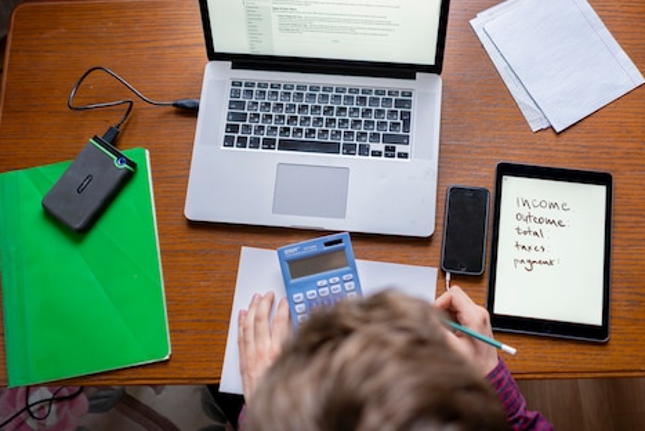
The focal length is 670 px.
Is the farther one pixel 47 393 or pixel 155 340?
pixel 47 393

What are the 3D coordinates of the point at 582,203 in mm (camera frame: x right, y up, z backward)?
(350, 16, -881)

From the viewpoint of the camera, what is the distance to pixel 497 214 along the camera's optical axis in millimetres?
885

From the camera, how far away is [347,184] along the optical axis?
0.90 metres

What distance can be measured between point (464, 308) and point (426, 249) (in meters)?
0.10

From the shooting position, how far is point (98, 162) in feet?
3.09

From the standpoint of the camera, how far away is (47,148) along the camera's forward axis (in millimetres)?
977

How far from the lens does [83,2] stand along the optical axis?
104cm

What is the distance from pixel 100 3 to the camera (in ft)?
3.38

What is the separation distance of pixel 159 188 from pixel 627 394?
3.50ft

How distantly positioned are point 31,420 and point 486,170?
115 cm

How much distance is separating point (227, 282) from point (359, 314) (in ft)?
1.16

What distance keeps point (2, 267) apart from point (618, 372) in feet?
2.70

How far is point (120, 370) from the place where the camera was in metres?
0.89

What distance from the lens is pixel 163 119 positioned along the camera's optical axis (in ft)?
3.19

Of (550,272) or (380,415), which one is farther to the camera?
(550,272)

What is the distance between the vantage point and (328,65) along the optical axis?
922 mm

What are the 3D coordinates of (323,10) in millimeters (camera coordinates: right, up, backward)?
(2, 266, -855)

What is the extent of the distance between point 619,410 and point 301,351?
108 cm

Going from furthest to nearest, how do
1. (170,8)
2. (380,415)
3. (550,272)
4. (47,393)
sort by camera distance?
(47,393) → (170,8) → (550,272) → (380,415)

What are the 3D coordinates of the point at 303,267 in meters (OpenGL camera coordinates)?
(-0.02, -0.07, -0.87)

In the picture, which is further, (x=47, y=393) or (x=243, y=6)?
(x=47, y=393)

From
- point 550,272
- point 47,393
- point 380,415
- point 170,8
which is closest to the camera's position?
point 380,415
